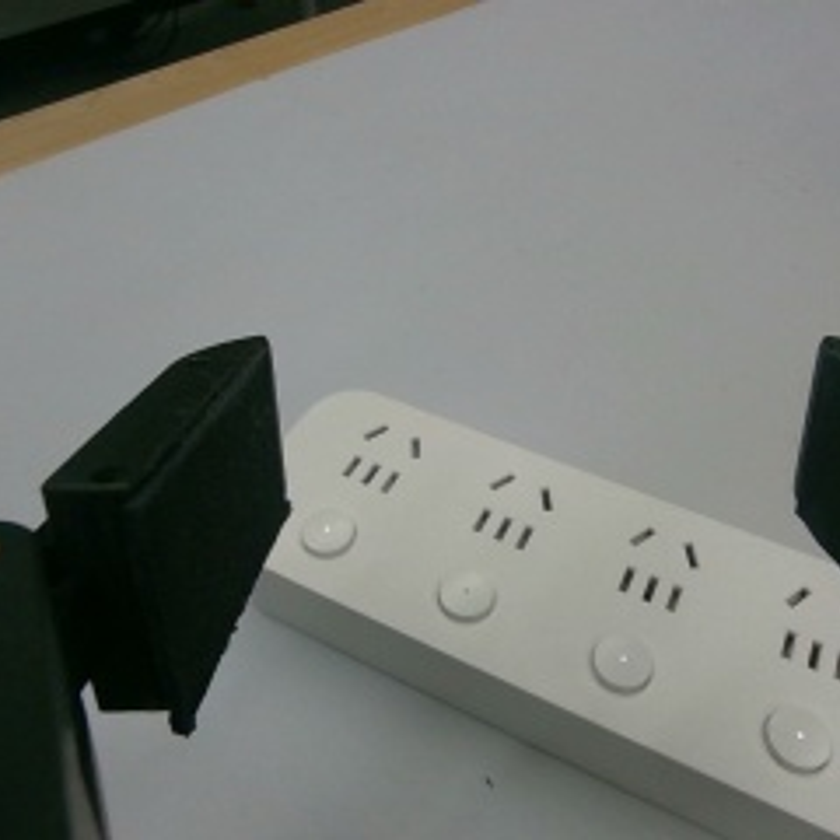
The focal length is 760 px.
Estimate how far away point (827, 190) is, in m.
0.376
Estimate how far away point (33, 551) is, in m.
0.071
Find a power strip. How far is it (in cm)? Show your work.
Location: (677, 652)
Opposite edges: (599, 774), (695, 514)
Size in pixels = sqrt((695 - 599)^2 + (774 - 514)^2) = 277 px
True size: about 7.2 cm
Distance = focal length * true size / size in pixels = 760 * 7.2 / 277 = 19.8 cm
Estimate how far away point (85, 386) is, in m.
0.289
